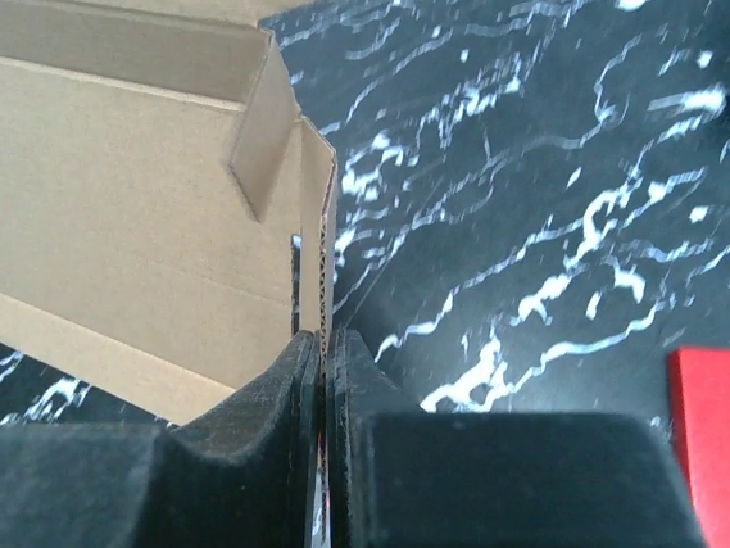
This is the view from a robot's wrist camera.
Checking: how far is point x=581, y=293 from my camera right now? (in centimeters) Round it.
24 centimeters

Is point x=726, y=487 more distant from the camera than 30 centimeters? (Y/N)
N

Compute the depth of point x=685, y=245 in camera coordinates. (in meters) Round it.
0.24 meters

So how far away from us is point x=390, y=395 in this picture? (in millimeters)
93 millimeters

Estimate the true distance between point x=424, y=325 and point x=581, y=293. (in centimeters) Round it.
8 centimeters

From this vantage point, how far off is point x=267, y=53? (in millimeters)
127 millimeters

